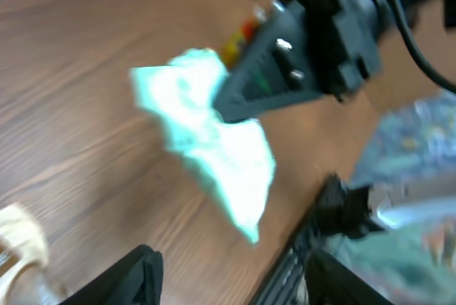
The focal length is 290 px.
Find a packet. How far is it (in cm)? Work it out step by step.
Pixel: (213, 163)
Opposite edges: (167, 64), (261, 215)
Apparent span = √((261 − 167)² + (215 − 64)²) = 178 px
True span ≈ 10.9 cm
Depth = focal length × true span / apparent span = 290 × 10.9 / 178 = 17.8 cm
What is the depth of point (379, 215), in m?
0.46
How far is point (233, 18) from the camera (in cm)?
67.5
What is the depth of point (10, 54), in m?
0.39
